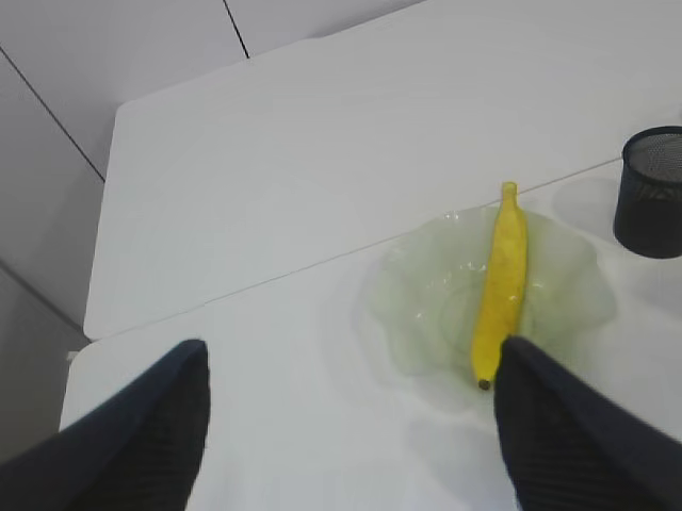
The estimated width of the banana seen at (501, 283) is 3.9 cm.
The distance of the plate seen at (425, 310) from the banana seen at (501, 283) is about 8.4 cm.
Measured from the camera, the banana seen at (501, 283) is 51.5 cm away.
